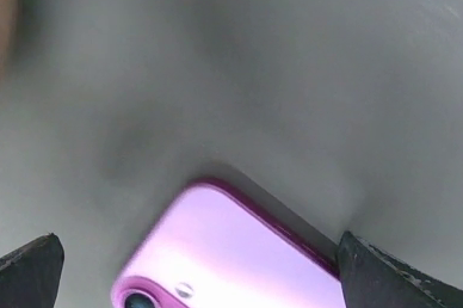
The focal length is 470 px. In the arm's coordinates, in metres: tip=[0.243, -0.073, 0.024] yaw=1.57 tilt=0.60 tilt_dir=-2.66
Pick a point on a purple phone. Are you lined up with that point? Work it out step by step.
Purple phone: at (218, 288)
Where the gripper would land if lowered straight down: (207, 235)
Offset right in the image ≈ 0.004 m
Offset up in the image ≈ -0.021 m
Image right, in the arm's axes = (cos(yaw), sin(yaw)) = (cos(1.57), sin(1.57)) = (0.001, 1.000)
Image up, in the arm's axes = (-sin(yaw), cos(yaw)) = (-1.000, 0.001)
Move = offset right * image right + offset up * image up = 0.004 * (0.001, 1.000) + (-0.021) * (-1.000, 0.001) = (0.021, 0.004) m
Target = tip + move = (0.243, -0.073) + (0.021, 0.004) = (0.264, -0.069) m
Distance to move = sqrt(0.021^2 + 0.004^2) = 0.021 m
Lined up (within 0.02 m)? 0.021 >= 0.02, so no
